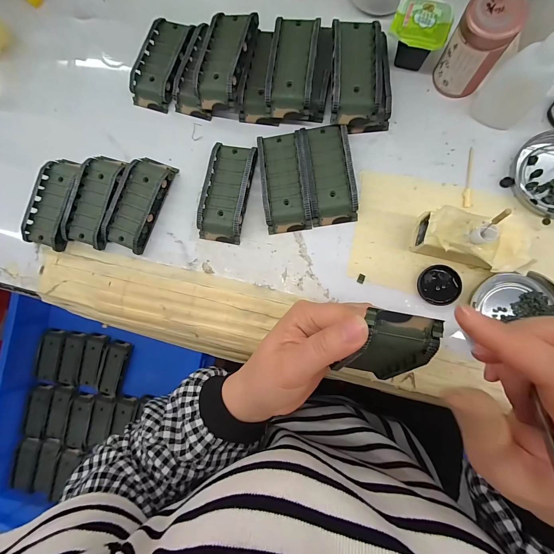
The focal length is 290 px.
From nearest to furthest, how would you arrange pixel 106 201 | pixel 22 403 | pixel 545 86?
1. pixel 545 86
2. pixel 106 201
3. pixel 22 403

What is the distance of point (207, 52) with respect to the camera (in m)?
0.289

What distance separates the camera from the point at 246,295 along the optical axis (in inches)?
11.15

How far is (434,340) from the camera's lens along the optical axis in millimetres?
162

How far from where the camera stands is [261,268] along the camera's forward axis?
0.944 ft

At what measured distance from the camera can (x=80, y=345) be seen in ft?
1.801

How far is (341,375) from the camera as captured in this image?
0.884 ft

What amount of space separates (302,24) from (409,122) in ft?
0.469

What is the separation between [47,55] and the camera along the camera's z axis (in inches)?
14.48

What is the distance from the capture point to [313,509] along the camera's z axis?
0.578 feet

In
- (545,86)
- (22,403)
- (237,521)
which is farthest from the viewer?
(22,403)

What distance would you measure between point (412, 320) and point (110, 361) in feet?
1.836

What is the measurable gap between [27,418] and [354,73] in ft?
2.507

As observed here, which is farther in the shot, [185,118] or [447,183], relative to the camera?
[185,118]

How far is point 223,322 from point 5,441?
0.569 metres

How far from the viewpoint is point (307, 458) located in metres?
0.211

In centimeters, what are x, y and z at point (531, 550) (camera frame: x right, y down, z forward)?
(14.7, 15.8, 16.7)

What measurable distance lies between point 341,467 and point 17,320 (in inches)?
23.35

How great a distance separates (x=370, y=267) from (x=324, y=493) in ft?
0.600

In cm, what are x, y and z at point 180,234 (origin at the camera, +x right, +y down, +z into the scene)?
(-10.1, -4.4, 30.1)

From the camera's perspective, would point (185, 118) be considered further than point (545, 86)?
Yes

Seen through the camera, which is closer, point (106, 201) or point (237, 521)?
point (237, 521)

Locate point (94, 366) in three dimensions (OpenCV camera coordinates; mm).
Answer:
(-342, 168, 542)
